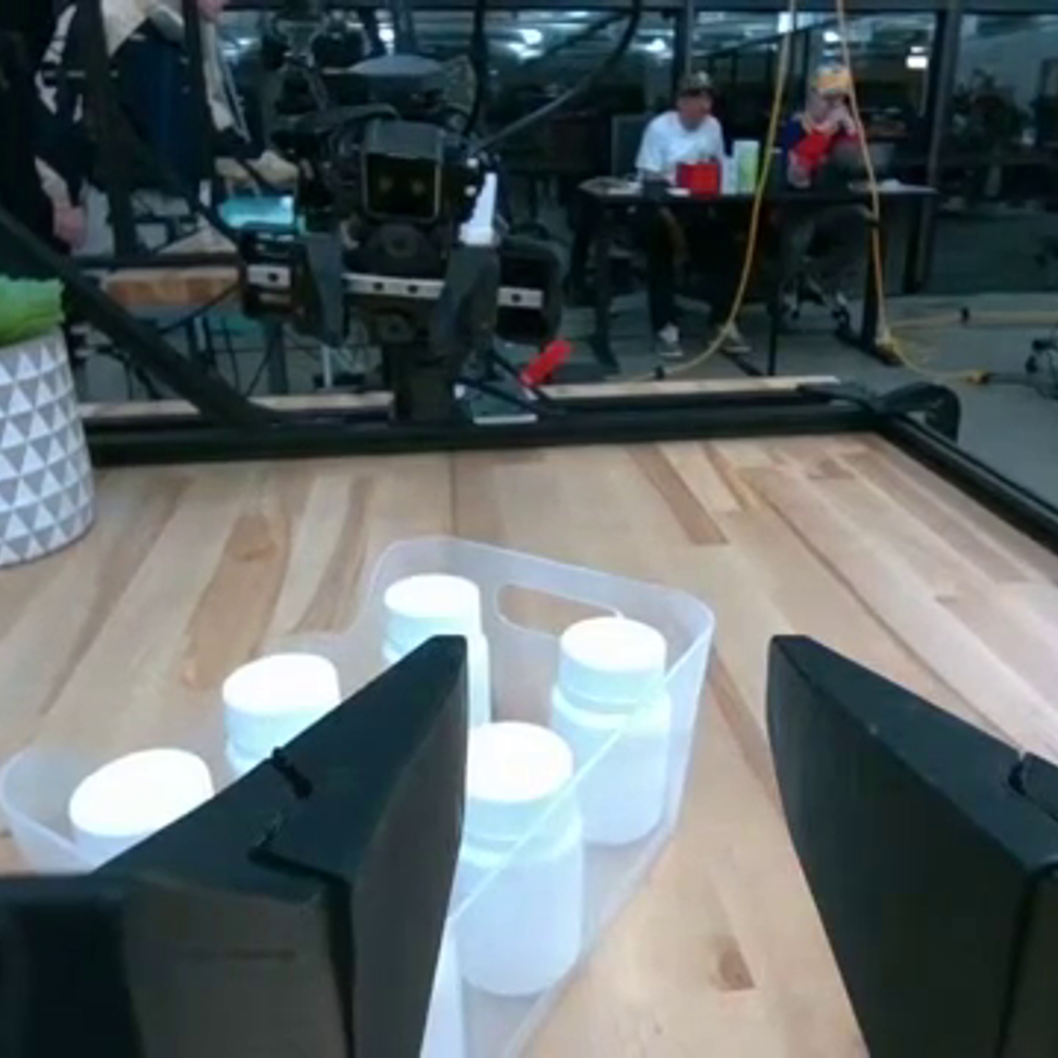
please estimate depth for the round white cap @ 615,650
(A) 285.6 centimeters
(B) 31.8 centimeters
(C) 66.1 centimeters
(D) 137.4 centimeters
B
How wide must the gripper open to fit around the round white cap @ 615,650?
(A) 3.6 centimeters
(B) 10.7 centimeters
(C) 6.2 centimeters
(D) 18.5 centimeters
A
